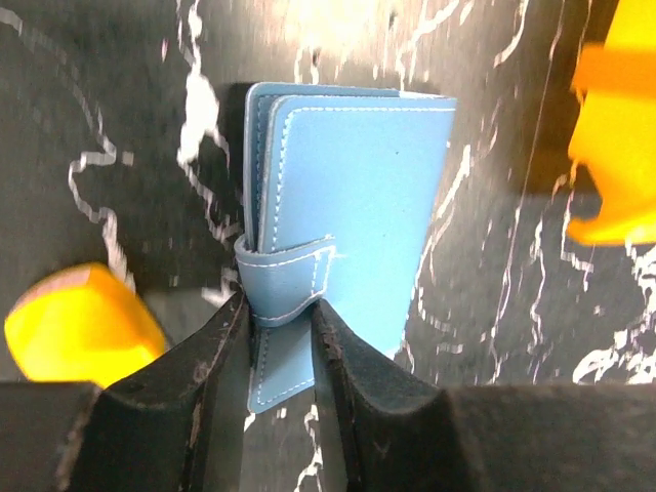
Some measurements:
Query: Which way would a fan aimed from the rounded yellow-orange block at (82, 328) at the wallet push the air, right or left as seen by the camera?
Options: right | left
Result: right
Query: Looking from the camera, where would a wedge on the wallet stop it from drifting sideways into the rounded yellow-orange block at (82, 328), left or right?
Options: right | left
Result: left
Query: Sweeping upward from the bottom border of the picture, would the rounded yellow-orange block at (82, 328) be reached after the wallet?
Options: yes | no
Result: no
